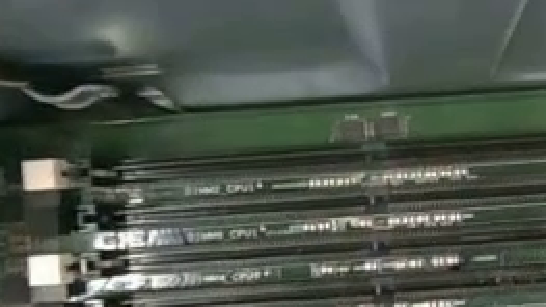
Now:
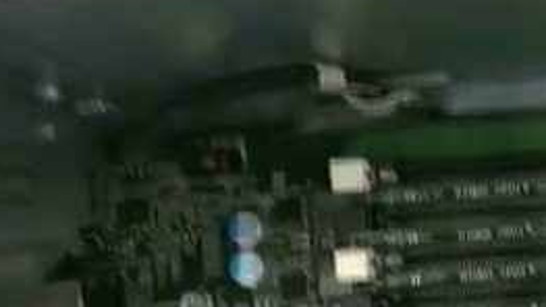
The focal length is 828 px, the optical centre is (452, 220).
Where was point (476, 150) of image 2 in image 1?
[205, 146]
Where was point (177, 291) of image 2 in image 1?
out of view
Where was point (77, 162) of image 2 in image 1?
out of view
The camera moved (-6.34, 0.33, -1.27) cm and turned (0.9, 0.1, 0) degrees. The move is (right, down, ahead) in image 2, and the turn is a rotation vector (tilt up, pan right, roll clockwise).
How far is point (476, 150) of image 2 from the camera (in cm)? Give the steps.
Match in image 1: (205, 146)
Lens distortion: small
With the camera's turn undone = (205, 146) rotated by (-0.9, -0.1, 0) degrees = (204, 159)
Parallax in x = 204 - 476 = -272 px
Pixels from centre = 204 - 452 = -248 px
Depth = (focal length * move right - pixels from centre * move ahead) / parallax = (828 * (-6.34) - (-248) * (-1.27)) / (-272) = (-5249.52 - 314.96) / (-272) = -5564.48 / (-272) = 20.5 cm
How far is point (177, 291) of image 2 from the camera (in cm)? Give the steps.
Match in image 1: out of view, so can't triangulate
Depth by eye ~ 20.1 cm
